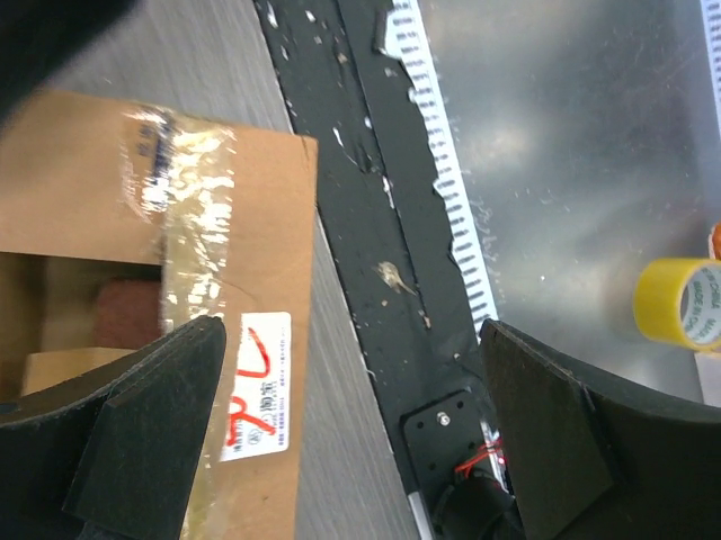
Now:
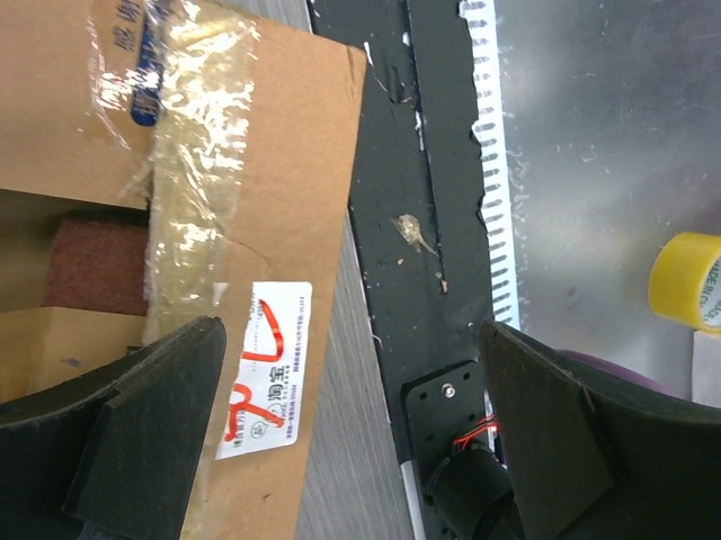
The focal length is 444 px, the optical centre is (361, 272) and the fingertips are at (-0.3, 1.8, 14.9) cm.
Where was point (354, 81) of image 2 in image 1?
[309, 159]
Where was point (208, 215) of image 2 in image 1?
[206, 264]
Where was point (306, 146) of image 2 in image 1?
[277, 209]
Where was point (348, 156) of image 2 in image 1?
[309, 214]
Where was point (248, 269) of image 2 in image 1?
[237, 304]
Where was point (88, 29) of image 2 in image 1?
[120, 147]
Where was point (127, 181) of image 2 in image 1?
[147, 244]
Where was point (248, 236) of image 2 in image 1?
[236, 279]
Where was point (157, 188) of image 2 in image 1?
[167, 248]
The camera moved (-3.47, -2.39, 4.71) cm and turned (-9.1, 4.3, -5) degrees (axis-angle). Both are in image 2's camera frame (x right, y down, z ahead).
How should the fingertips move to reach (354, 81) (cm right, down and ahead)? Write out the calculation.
In image 1: (309, 159)
Lens distortion: small
Without the rotation = (309, 159) rotated by (9.1, -4.3, 5) degrees = (285, 72)
Disparity in x = 285 - 354 = -69 px
Pixels from centre = 285 - 361 = -76 px
Depth = (focal length * move right - pixels from centre * move ahead) / disparity = (444 * (-3.47) - (-76) * 4.71) / (-69) = (-1540.68 - (-357.96)) / (-69) = -1182.72 / (-69) = 17.1 cm
Right of the camera = (x - centre x) * depth / focal length = (354 - 361) * 17.1 / 444 = -0.3 cm
Down from the camera = (y - centre y) * depth / focal length = (81 - 272) * 17.1 / 444 = -7.4 cm
Offset = (right, down, depth) - fingertips = (-0.3, -7.4, 17.1) - (-0.3, 1.8, 14.9) = (0.0, -9.2, 2.2) cm
Is that point where the fingertips would close? no
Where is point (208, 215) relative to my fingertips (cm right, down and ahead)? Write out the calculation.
In image 1: (206, 264)
Lens distortion: small
Without the rotation = (206, 264) rotated by (9.1, -4.3, 5) degrees = (169, 176)
Disparity in x = 169 - 208 = -39 px
Pixels from centre = 169 - 361 = -192 px
Depth = (focal length * move right - pixels from centre * move ahead) / disparity = (444 * (-3.47) - (-192) * 4.71) / (-39) = (-1540.68 - (-904.32)) / (-39) = -636.36 / (-39) = 16.3 cm
Right of the camera = (x - centre x) * depth / focal length = (208 - 361) * 16.3 / 444 = -5.6 cm
Down from the camera = (y - centre y) * depth / focal length = (215 - 272) * 16.3 / 444 = -2.1 cm
Offset = (right, down, depth) - fingertips = (-5.6, -2.1, 16.3) - (-0.3, 1.8, 14.9) = (-5.3, -3.9, 1.4) cm
Is that point where the fingertips would close? no
